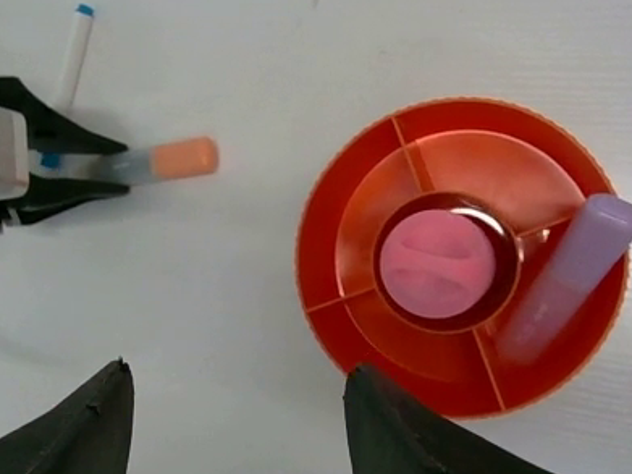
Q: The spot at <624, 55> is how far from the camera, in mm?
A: Depth: 371 mm.
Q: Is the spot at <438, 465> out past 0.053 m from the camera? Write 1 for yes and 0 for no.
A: 1
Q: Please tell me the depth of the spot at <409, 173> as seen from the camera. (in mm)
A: Close to 325 mm.
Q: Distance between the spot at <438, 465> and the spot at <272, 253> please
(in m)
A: Just about 0.343 m.
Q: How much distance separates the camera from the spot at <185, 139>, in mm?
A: I'd say 444 mm.
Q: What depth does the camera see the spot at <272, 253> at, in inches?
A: About 16.8 in from the camera.
